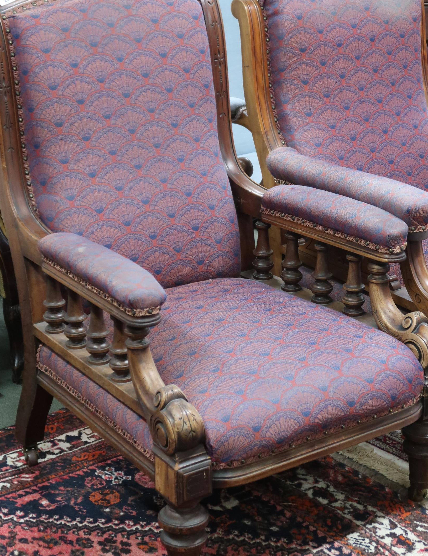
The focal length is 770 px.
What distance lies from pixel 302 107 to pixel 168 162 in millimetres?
490

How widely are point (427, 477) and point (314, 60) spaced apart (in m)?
1.19

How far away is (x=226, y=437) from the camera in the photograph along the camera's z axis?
4.45ft

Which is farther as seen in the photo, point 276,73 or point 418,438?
point 276,73

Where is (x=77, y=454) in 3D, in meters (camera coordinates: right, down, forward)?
(-0.37, 0.48, 2.10)

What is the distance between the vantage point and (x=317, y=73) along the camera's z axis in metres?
2.21

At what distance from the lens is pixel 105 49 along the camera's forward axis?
6.10 ft

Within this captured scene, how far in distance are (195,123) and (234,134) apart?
114 centimetres

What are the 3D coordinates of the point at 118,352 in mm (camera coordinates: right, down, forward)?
(-187, 146, 1501)

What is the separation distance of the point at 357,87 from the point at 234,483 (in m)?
1.33

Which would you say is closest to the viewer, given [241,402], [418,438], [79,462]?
[241,402]

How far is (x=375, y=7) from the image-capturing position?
7.40 feet

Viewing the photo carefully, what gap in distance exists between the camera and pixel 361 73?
2.26 metres

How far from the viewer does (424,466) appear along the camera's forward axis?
5.74 ft

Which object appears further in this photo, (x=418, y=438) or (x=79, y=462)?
(x=79, y=462)

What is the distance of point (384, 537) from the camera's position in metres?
1.71

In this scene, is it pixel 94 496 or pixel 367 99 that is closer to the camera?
pixel 94 496

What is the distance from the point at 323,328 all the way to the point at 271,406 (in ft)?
1.02

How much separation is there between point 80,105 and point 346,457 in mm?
1129

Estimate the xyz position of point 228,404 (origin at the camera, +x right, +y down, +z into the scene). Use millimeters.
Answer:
(26, 230, 1390)

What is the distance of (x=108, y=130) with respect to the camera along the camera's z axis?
188 centimetres

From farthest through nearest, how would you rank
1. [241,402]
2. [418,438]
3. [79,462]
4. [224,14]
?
[224,14], [79,462], [418,438], [241,402]

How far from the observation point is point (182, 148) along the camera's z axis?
1.97 m
